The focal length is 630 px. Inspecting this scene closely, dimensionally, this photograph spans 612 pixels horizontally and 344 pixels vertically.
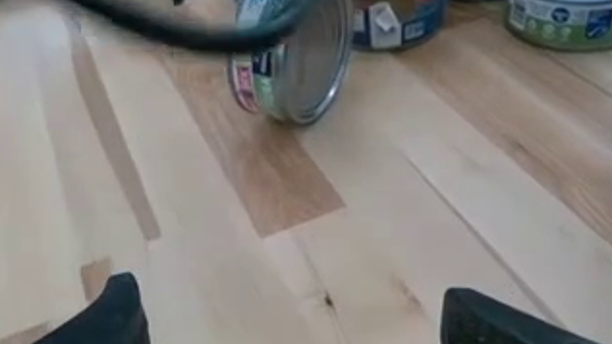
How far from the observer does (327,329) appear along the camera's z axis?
0.26 metres

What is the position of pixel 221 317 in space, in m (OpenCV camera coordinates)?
(-0.038, 0.064, 0.270)

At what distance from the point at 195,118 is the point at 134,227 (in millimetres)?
92

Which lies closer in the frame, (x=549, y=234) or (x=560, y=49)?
(x=549, y=234)

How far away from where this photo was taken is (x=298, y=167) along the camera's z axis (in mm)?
341

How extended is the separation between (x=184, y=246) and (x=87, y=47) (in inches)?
9.22

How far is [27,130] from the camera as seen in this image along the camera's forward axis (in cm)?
39.3

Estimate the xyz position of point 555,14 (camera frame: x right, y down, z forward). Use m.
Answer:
(0.144, -0.091, 0.384)

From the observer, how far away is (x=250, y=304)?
0.27 metres

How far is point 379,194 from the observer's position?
31.9cm

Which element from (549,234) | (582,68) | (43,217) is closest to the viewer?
(549,234)

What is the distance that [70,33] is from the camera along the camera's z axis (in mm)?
488

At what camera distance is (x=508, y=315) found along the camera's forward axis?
9.3 cm

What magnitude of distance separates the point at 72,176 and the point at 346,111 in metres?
0.17

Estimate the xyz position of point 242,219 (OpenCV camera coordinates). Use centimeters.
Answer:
(-3.3, 2.4, 31.4)

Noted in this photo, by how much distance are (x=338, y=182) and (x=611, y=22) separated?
188mm

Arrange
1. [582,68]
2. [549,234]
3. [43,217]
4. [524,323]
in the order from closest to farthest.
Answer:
[524,323] < [549,234] < [43,217] < [582,68]

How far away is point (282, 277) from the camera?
0.28 metres

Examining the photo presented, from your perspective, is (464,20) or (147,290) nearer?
(147,290)

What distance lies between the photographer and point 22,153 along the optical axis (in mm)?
375

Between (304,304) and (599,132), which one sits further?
(599,132)

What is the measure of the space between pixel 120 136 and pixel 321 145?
0.409 ft

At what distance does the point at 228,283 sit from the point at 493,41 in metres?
0.24
